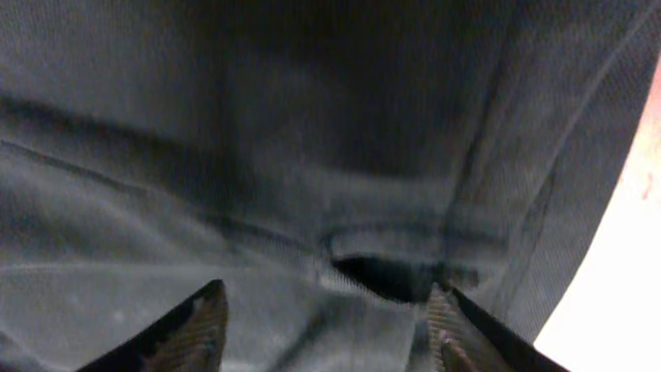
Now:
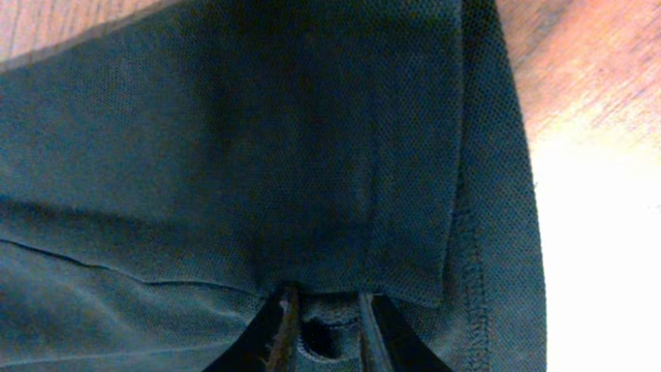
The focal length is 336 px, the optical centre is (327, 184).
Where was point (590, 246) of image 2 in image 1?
[641, 223]
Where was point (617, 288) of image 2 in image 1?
[645, 257]
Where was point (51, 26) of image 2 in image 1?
out of view
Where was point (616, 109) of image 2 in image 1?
out of view
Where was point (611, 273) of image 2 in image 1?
[648, 245]
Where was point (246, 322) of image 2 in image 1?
[301, 255]
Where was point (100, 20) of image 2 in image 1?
out of view
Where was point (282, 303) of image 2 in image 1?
on the gripper
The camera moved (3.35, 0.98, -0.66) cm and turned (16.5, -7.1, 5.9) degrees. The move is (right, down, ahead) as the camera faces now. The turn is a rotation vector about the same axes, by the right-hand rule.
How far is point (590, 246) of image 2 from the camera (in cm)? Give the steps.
Match in image 1: (641, 223)
Lens distortion: small
Without the rotation = (641, 223) rotated by (-16.5, 7.1, -5.9) degrees = (766, 297)
Disparity in x = 766 - 590 = 176 px
Pixels from centre = 766 - 327 = 439 px
Depth = (focal length * move right - pixels from centre * move ahead) / disparity = (336 * 3.35 - 439 * (-0.66)) / 176 = (1125.6 - (-289.74)) / 176 = 1415.34 / 176 = 8.0 cm
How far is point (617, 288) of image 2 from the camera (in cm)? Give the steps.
Match in image 1: (645, 257)
Lens distortion: small
Without the rotation = (645, 257) rotated by (-16.5, 7.1, -5.9) degrees = (792, 342)
Disparity in x = 792 - 617 = 175 px
Pixels from centre = 792 - 327 = 465 px
Depth = (focal length * move right - pixels from centre * move ahead) / disparity = (336 * 3.35 - 465 * (-0.66)) / 175 = (1125.6 - (-306.9)) / 175 = 1432.5 / 175 = 8.2 cm
